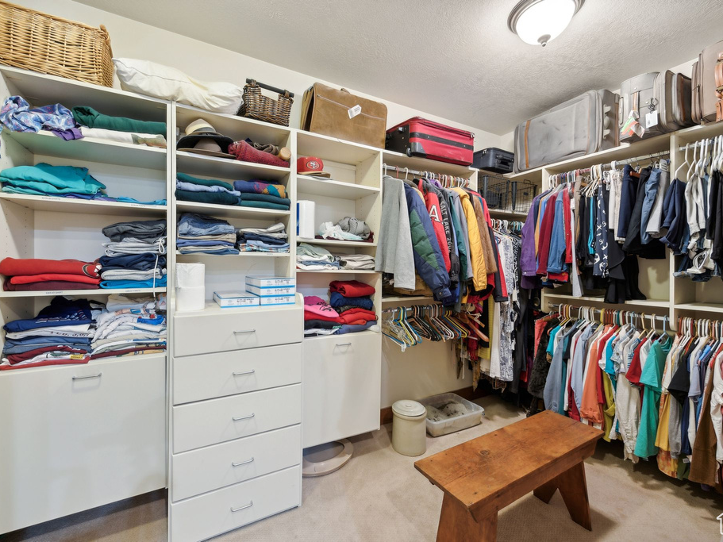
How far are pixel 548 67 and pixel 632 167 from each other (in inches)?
33.4

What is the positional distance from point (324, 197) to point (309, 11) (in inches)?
41.2

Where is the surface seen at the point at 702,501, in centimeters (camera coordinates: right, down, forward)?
(183, 124, 182)

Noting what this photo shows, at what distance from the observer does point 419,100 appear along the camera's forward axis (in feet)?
8.33

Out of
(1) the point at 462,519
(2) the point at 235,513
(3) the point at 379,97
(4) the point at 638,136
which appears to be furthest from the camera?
(3) the point at 379,97

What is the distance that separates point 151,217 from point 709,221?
3011 millimetres

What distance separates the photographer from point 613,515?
1711 millimetres

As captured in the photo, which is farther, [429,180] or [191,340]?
[429,180]

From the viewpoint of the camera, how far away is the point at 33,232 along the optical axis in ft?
4.95

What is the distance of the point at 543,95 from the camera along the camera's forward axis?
2.49 m

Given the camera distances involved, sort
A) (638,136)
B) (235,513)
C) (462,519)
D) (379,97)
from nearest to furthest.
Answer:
(462,519), (235,513), (638,136), (379,97)

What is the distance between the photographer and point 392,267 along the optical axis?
6.52 ft

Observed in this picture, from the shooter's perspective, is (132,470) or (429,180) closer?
(132,470)

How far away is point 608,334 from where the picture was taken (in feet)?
7.13

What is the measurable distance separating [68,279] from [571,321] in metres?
3.13

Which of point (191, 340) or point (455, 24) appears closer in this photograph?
point (191, 340)

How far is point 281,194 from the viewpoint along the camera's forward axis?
72.0 inches

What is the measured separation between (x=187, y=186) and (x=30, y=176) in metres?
0.60

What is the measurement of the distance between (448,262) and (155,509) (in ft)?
6.89

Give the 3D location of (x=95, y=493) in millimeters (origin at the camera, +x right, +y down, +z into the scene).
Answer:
(-1231, 1030, 1407)

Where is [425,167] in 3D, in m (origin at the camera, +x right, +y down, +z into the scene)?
(0.49, -0.81, 2.54)

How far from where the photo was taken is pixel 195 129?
5.26 feet

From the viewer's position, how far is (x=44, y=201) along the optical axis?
4.43 ft
